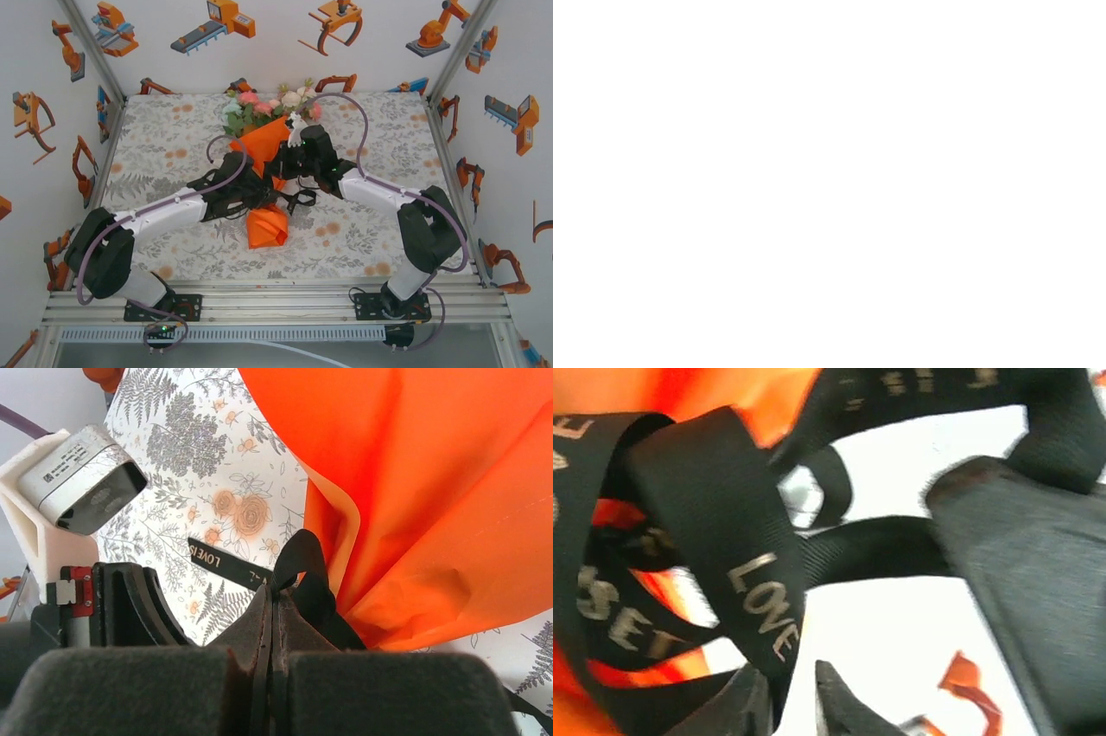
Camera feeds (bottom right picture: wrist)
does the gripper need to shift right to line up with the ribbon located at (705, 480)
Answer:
no
